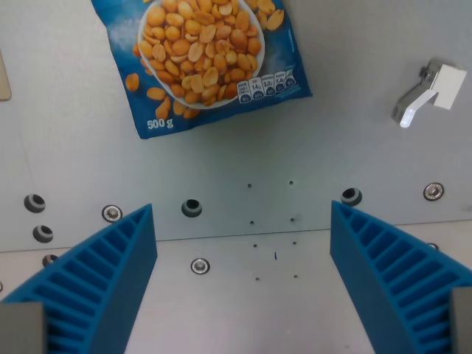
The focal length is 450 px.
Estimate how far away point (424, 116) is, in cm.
32.9
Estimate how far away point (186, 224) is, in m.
0.36
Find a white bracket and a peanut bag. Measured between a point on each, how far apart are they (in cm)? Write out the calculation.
White bracket: at (428, 92), depth ≈ 30.3 cm
Peanut bag: at (203, 59), depth ≈ 29.6 cm
Gap across the image ≈ 15.2 cm
Depth gap = 30.3 − 29.6 = 0.7 cm
Distance = √(gap across the image² + depth gap²) = √(15.2² + 0.7²) = 15.2 cm
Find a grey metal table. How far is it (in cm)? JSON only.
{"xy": [355, 132], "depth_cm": 33.4}
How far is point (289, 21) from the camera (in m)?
0.28
